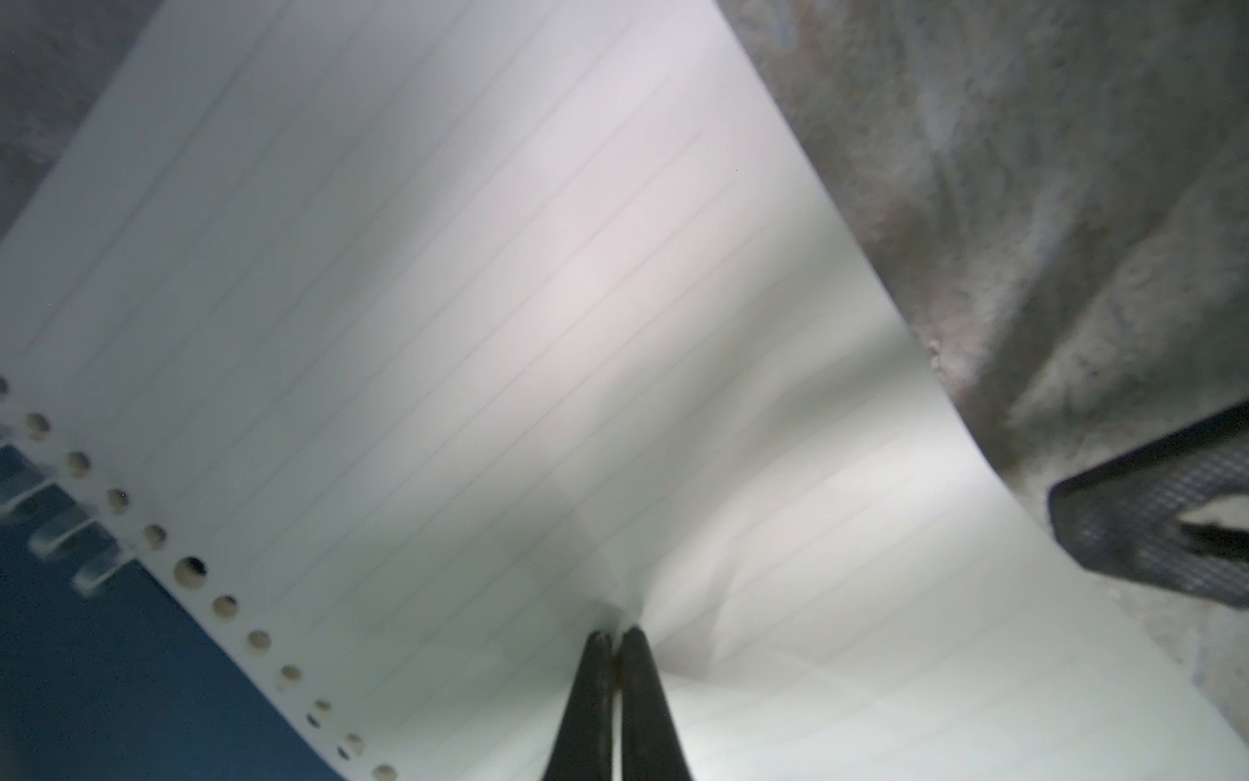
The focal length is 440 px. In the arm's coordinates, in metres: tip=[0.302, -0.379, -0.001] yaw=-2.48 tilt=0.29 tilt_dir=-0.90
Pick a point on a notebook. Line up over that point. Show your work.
Notebook: pixel (466, 364)
Where the gripper would land: (617, 644)
Error right in the image ≈ -0.026 m
Error up in the image ≈ 0.058 m
Image right, in the arm's axes = (cos(yaw), sin(yaw)) = (cos(-2.48), sin(-2.48)) = (-0.789, -0.614)
Image up, in the arm's axes = (-sin(yaw), cos(yaw)) = (0.614, -0.789)
Move = error right × image right + error up × image up = -0.026 × (-0.789, -0.614) + 0.058 × (0.614, -0.789) = (0.056, -0.030) m
Goal = tip + move = (0.302, -0.379) + (0.056, -0.030) = (0.358, -0.409) m
Distance to move = √(0.056² + (-0.030)²) = 0.064 m
Lined up before moving (within 0.02 m)? 0.064 ≥ 0.02, so no
